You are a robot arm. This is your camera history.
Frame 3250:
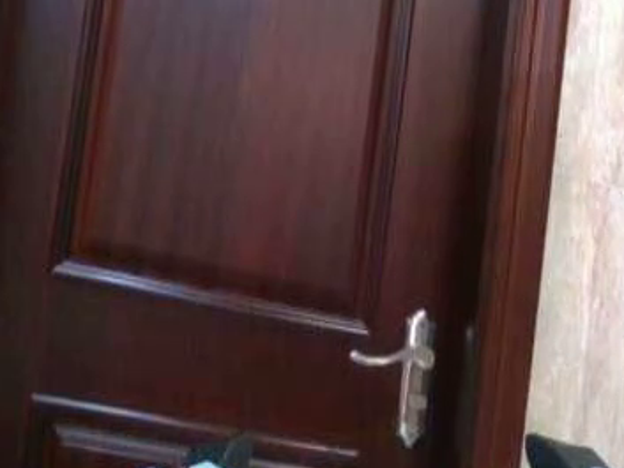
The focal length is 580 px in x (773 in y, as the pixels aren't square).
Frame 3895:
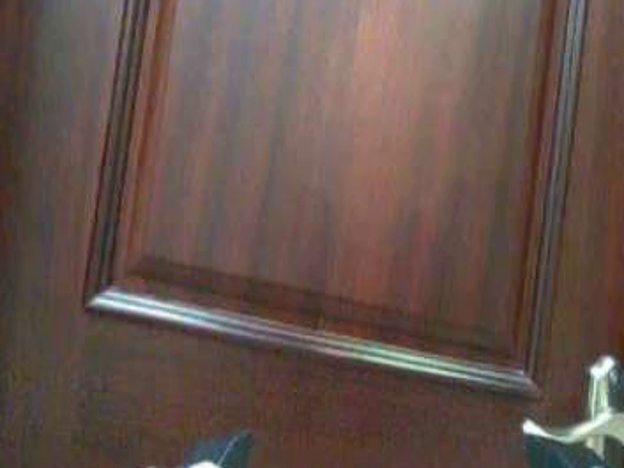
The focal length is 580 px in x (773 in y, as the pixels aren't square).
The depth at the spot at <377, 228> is fifty-five centimetres.
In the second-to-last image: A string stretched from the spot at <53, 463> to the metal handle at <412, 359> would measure forty-eight centimetres.
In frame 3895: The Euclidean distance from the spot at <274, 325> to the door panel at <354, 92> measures eighteen centimetres.
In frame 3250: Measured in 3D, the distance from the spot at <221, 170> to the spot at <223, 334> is seventeen centimetres.
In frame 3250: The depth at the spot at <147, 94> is eighty-one centimetres.
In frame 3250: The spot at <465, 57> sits eighty-four centimetres from the camera.
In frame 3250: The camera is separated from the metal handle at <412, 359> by seventy-eight centimetres.
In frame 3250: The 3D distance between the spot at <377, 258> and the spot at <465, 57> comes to twenty-six centimetres.
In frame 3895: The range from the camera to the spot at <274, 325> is fifty-four centimetres.
